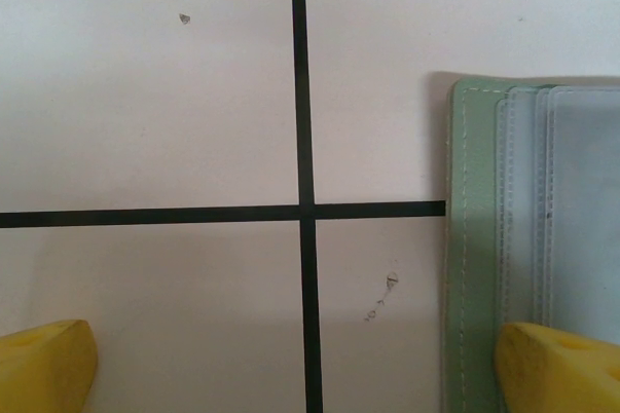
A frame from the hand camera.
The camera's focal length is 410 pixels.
Getting the TCP in line with the card holder @ 473,253 takes 1.7 inches to the right and 0.6 inches up.
The along-axis distance from the fingertips to the card holder @ 473,253 works out to 0.6 inches.
